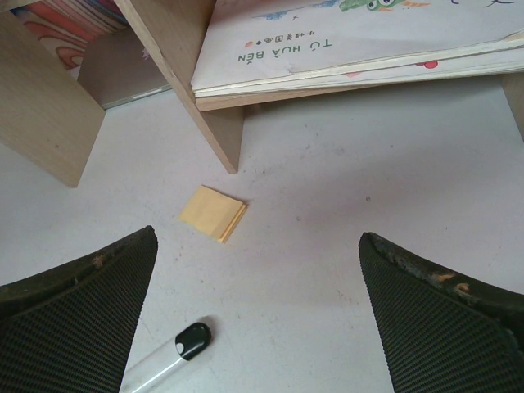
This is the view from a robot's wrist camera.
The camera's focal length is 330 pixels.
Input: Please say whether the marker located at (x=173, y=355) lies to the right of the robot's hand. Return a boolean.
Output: false
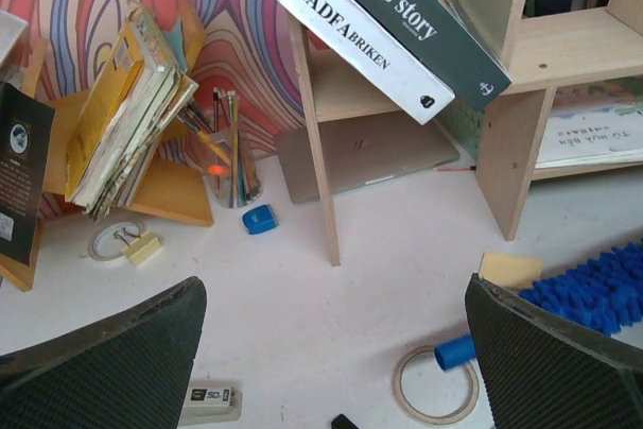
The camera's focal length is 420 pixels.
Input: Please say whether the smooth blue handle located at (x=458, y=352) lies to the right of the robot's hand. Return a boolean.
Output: true
